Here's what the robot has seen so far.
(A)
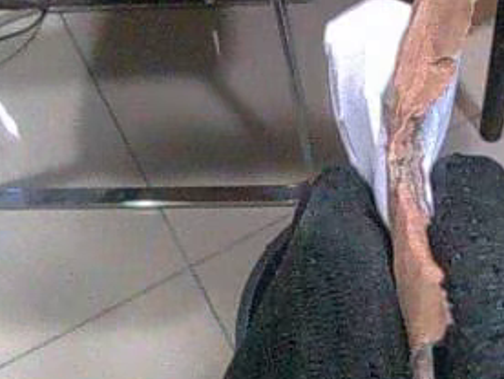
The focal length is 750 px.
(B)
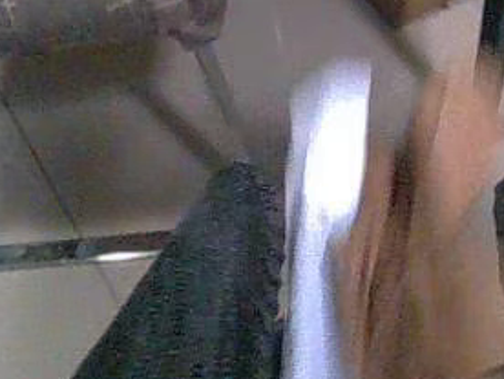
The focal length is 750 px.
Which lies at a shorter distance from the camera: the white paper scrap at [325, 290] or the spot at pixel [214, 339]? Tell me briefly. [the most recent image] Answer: Closer: the spot at pixel [214, 339]
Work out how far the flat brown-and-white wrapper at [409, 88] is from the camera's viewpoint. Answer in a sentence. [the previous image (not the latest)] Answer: I'd say 85 millimetres.
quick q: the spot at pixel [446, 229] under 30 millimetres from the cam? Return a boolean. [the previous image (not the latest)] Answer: False
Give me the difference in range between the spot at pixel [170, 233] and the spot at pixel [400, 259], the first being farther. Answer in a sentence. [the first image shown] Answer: My estimate is 864 millimetres.
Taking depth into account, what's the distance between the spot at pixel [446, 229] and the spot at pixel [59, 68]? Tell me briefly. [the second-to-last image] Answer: Around 1088 millimetres.
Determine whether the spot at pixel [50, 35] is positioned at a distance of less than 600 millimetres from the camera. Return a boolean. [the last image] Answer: True
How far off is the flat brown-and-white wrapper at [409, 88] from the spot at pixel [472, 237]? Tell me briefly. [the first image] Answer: About 22 millimetres apart.
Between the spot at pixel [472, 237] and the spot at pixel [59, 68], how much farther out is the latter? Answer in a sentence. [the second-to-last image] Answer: I'd say 1034 millimetres.
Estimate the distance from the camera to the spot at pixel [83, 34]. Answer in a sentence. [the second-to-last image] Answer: The spot at pixel [83, 34] sits about 1135 millimetres away.
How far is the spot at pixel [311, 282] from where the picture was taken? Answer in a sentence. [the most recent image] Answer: I'd estimate 91 millimetres.
